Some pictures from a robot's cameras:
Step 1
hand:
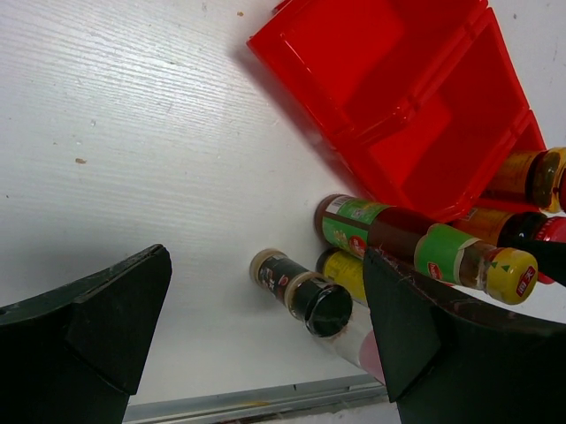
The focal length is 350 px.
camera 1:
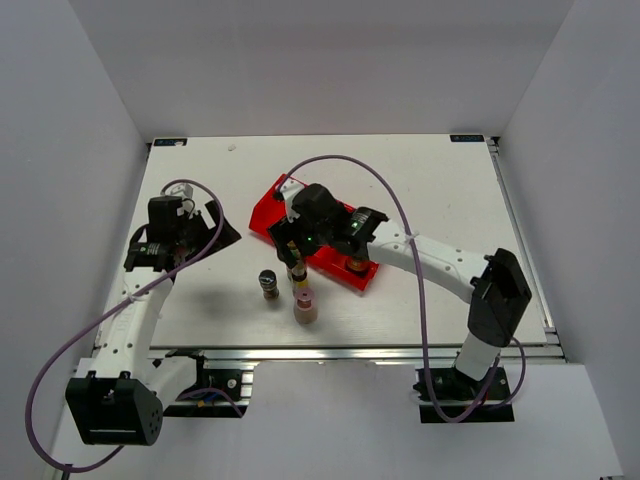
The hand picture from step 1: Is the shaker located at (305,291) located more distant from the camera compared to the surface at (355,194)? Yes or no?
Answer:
No
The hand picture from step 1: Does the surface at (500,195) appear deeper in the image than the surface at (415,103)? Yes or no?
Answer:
Yes
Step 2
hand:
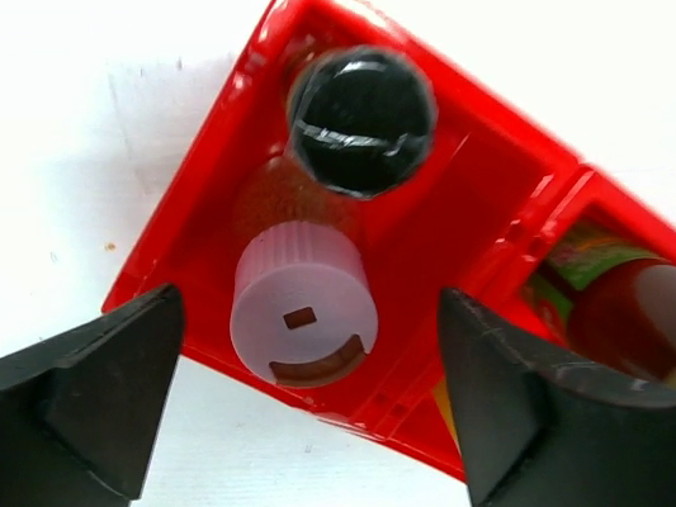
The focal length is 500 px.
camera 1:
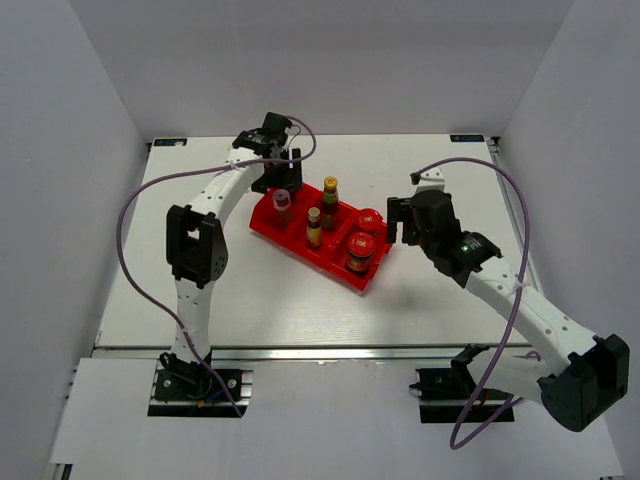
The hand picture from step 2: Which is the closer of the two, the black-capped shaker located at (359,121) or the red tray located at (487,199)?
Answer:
The black-capped shaker
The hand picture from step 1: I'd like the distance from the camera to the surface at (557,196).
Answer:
Approximately 32.6 cm
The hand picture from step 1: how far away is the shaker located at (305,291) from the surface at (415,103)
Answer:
Approximately 17.8 cm
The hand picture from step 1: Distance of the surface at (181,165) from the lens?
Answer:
Approximately 28.7 cm
